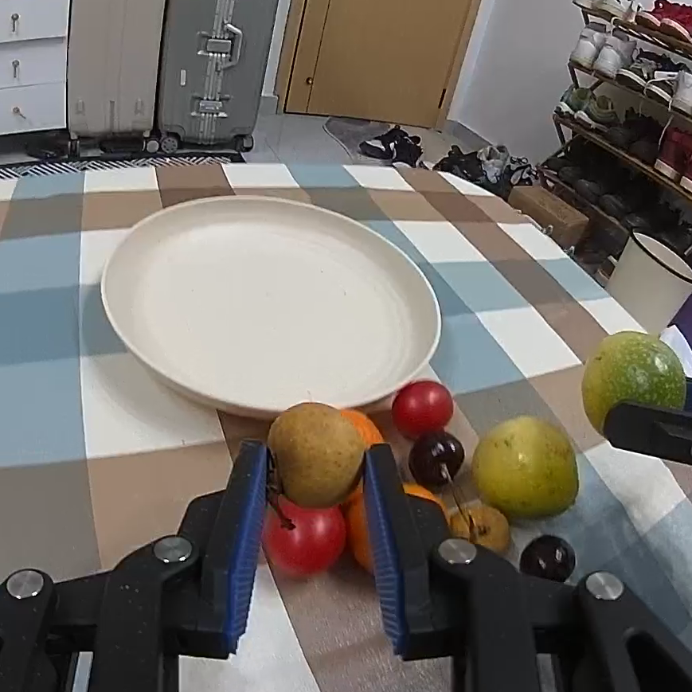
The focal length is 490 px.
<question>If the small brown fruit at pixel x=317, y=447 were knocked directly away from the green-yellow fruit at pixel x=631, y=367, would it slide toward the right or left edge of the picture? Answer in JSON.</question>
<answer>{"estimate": "left"}</answer>
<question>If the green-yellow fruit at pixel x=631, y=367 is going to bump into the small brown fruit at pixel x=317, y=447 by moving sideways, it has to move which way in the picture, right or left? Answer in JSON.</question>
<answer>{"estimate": "left"}</answer>
